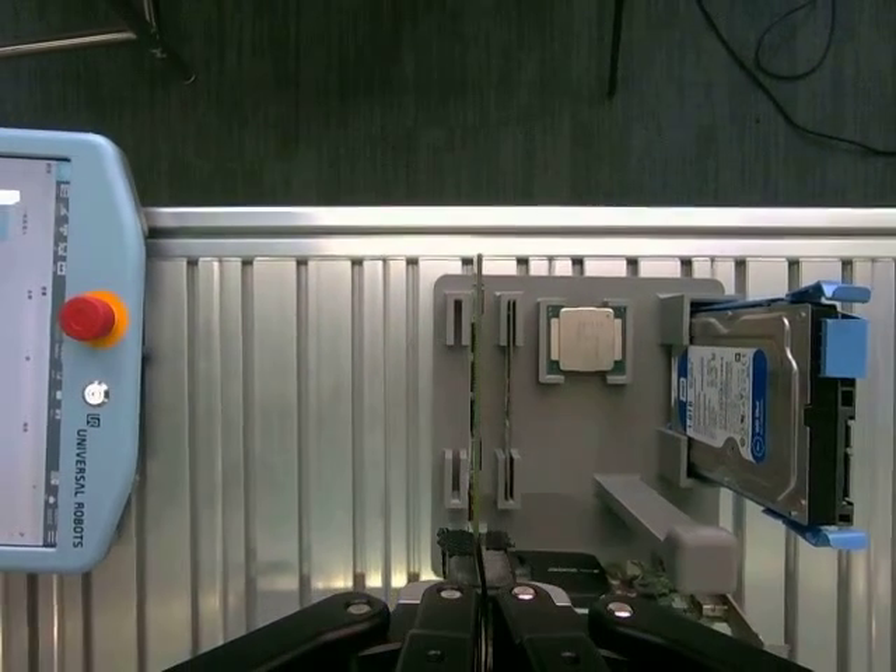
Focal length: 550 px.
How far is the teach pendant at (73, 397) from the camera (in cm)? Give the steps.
Actual size ≈ 29.3 cm
Endpoints: (73, 133), (73, 571)
Apparent size = 571 - 133 = 438 px
Distance = focal length · actual size / apparent size = 550 · 29.3 / 438 = 36.8 cm
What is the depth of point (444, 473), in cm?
37.9
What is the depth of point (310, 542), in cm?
39.8
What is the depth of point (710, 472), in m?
0.33
